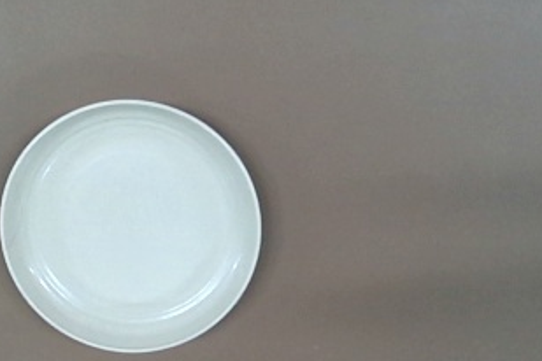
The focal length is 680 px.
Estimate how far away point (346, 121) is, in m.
0.51
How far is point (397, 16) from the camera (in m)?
0.49
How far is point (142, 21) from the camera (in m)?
0.50
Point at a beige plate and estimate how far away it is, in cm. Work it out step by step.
Location: (132, 225)
Edges: (130, 100), (130, 353)
Span in pixels = 353 − 100 = 253 px
Physical span ≈ 19.8 cm
Distance = focal length × physical span ÷ span in pixels = 680 × 19.8 ÷ 253 = 53.2 cm
